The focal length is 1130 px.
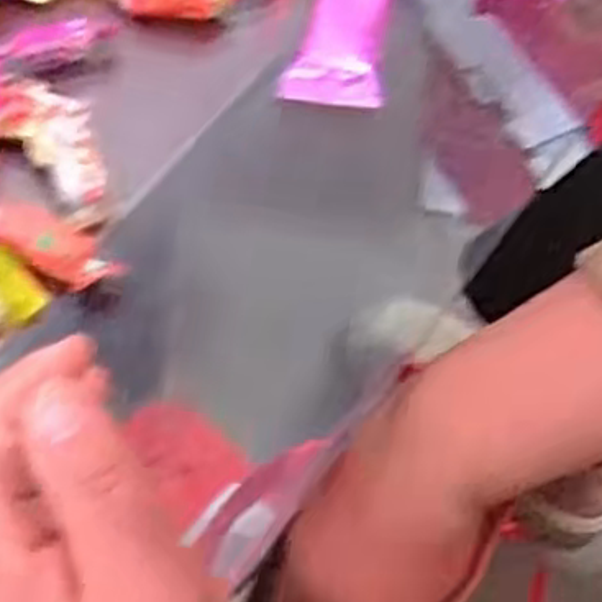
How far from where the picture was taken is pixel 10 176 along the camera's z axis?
1.593ft

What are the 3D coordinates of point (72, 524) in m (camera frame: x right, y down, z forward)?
(-0.053, 0.052, 0.259)

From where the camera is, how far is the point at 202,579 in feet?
0.883

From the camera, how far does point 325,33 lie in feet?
1.728

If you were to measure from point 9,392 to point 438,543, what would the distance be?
0.755 feet

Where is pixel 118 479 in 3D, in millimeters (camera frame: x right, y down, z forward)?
(-42, 42, 258)

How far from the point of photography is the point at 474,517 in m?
0.465

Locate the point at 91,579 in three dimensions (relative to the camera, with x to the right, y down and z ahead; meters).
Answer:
(-0.050, 0.066, 0.262)

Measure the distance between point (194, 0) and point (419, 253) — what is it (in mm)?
582

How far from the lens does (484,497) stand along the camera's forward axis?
46.0cm

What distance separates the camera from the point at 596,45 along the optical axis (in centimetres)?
112.0

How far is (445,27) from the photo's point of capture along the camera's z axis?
1067 millimetres

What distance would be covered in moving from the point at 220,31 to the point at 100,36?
6.3cm

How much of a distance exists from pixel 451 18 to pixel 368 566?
0.708 m

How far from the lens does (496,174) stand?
1.055m

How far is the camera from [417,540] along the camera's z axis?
1.524ft
